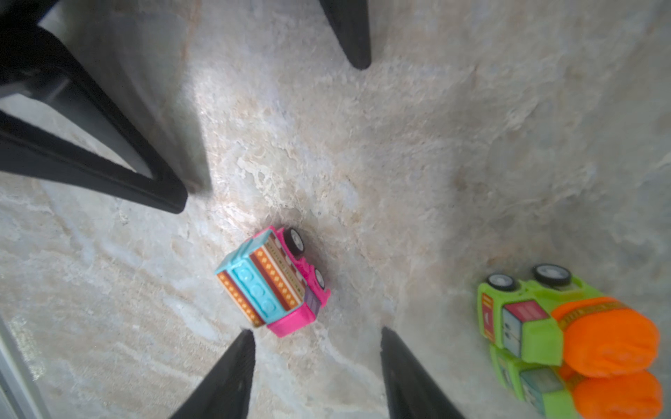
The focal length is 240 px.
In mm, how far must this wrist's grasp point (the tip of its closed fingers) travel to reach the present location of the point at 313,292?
20

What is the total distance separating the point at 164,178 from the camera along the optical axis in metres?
0.103

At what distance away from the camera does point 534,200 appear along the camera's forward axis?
0.110 m

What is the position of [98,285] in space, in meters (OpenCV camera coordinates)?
(-0.125, 0.042, 0.135)

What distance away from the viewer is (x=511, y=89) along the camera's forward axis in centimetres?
9.8

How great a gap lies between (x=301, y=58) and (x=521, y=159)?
106 millimetres

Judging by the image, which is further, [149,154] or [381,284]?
[381,284]

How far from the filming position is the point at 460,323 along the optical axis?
13.0cm

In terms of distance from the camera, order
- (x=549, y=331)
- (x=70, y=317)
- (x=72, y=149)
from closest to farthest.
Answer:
(x=72, y=149) < (x=549, y=331) < (x=70, y=317)

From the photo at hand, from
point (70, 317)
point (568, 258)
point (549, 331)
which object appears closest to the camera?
point (549, 331)

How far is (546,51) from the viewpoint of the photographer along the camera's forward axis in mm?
94

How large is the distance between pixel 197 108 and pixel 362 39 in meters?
0.075

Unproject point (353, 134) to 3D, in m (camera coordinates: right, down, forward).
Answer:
(0.016, -0.031, 0.106)

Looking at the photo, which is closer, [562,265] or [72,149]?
[72,149]

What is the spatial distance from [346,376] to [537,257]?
12.1 centimetres

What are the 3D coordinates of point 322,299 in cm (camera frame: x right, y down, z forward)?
(0.2, 4.1, 11.3)

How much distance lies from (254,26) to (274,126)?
0.037m

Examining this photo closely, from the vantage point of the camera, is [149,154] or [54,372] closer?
[149,154]

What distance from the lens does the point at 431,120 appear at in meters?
0.103

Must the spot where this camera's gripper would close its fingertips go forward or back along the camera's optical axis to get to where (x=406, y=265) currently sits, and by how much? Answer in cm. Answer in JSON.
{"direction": "forward", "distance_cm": 2.8}

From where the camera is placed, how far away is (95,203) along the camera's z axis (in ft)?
0.397

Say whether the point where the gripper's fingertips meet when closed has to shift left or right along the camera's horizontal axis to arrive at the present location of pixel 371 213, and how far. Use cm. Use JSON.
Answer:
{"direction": "right", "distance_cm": 2.7}

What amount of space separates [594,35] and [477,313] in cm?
12.1

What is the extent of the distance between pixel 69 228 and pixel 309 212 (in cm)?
12.9

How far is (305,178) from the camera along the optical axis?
112 mm

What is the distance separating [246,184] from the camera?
0.115 meters

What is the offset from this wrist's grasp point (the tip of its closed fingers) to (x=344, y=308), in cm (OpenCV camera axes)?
(1.6, 0.2, 3.7)
